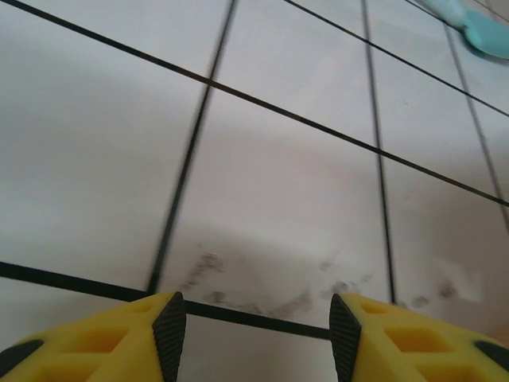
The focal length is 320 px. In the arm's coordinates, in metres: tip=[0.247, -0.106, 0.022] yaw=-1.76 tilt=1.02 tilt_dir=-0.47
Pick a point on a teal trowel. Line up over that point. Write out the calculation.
Teal trowel: at (487, 35)
Where the gripper would land: (237, 314)
Gap right in the image ≈ 0.251 m
Gap up in the image ≈ 0.271 m
Image right, in the arm's axes = (cos(yaw), sin(yaw)) = (cos(-1.76), sin(-1.76)) = (-0.188, -0.982)
Image up, in the arm's axes = (-sin(yaw), cos(yaw)) = (0.982, -0.188)
Move = gap right × image right + gap up × image up = 0.251 × (-0.188, -0.982) + 0.271 × (0.982, -0.188) = (0.219, -0.297) m
New position = tip + move = (0.247, -0.106) + (0.219, -0.297) = (0.466, -0.403) m
Distance to move = √(0.219² + (-0.297)²) = 0.369 m
Lined up to begin with (within 0.02 m)? 0.369 ≥ 0.02, so no
